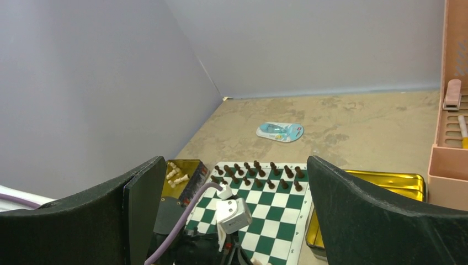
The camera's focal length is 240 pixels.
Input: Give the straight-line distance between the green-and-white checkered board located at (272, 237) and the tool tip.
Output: 16.4 inches
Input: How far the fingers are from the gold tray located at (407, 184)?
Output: 16.9 inches
